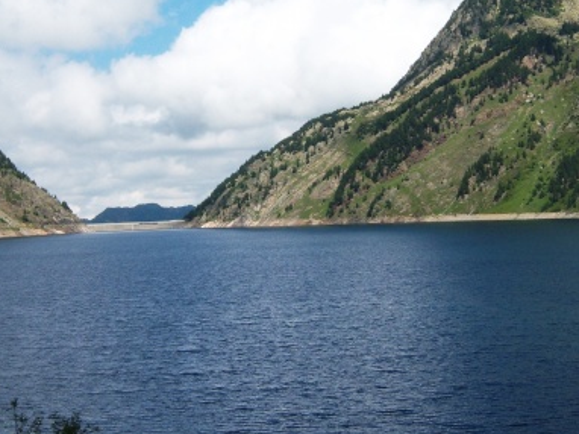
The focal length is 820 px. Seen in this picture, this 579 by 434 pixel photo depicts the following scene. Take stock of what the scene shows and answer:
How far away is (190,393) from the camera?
3012 inches

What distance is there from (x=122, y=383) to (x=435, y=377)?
30.1 metres

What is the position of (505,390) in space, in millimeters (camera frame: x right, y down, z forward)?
(18271, 14585, 72672)

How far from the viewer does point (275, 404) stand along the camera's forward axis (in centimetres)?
7245

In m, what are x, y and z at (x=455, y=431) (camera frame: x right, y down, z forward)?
(11.97, 15.45, 62.21)

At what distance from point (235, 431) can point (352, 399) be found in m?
12.8

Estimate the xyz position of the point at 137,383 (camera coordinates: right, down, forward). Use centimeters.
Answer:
(-1491, 1601, 8063)

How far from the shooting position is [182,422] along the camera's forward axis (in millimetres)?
66749

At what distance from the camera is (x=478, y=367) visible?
8202 centimetres

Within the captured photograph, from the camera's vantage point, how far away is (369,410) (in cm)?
6923

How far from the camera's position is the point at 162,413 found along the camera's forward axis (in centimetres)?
6946

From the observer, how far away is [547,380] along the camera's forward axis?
7574 cm

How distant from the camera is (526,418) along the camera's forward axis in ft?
211

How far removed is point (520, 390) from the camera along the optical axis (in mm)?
72358

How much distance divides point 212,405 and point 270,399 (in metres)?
5.30
